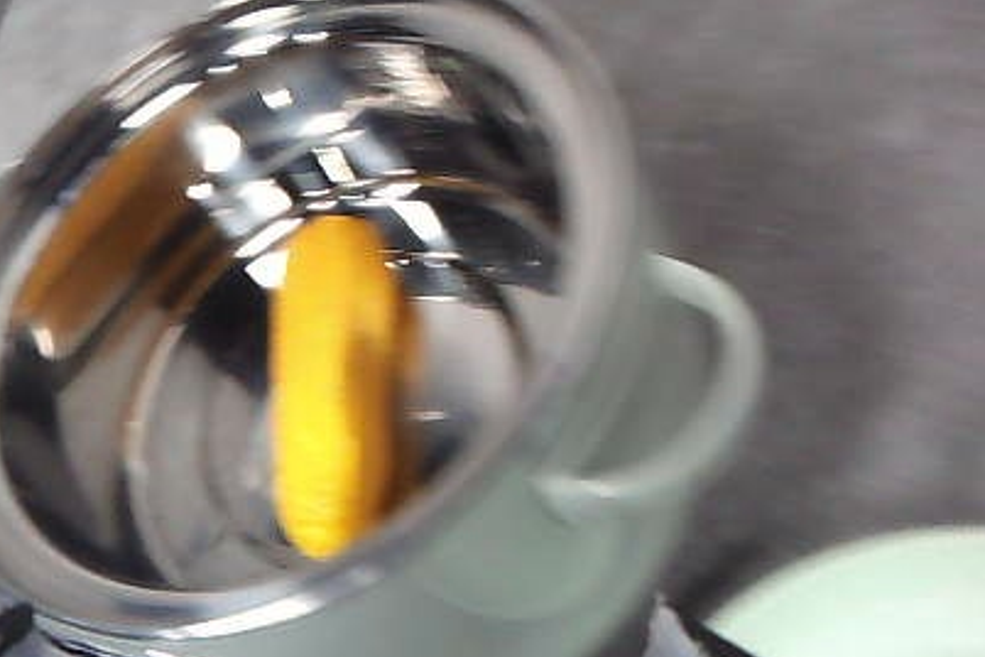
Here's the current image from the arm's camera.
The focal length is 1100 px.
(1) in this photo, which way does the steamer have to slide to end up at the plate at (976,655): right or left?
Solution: right
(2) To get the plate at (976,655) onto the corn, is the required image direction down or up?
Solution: up
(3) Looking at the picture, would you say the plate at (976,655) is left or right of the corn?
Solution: right
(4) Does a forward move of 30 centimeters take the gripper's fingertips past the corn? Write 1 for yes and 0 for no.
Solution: 1
